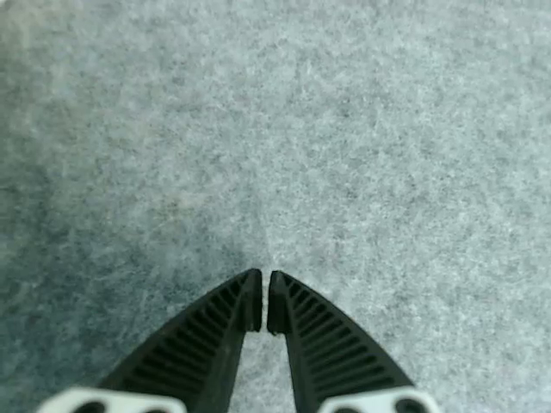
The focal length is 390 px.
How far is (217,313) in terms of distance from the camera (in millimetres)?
101

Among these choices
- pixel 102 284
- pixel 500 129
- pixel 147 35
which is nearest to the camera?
pixel 102 284

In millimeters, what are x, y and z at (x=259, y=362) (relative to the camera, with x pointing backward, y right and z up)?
(-131, -9, -53)

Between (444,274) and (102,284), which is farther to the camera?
(444,274)

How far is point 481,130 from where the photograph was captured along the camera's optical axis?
17.6cm

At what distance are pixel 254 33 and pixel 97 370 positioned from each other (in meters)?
0.137

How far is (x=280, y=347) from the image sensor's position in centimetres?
13.4

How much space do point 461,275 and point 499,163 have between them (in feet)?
0.186

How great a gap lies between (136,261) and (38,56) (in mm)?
82

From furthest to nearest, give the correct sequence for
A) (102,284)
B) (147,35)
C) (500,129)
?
(500,129) > (147,35) > (102,284)

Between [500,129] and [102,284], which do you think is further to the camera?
[500,129]

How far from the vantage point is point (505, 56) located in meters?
0.192

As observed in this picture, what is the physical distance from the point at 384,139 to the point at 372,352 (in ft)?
0.320

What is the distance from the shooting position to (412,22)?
7.20 inches

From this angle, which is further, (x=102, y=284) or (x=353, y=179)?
(x=353, y=179)

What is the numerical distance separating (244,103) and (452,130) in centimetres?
9.2

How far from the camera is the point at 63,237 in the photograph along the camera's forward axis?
0.416ft

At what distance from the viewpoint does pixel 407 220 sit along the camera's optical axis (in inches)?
6.12

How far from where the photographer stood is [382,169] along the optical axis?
159mm

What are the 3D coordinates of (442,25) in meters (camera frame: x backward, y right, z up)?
(-0.187, 0.075, 0.087)

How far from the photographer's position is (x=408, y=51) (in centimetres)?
17.8

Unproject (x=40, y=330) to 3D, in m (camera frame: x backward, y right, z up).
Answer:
(-0.119, -0.075, -0.038)
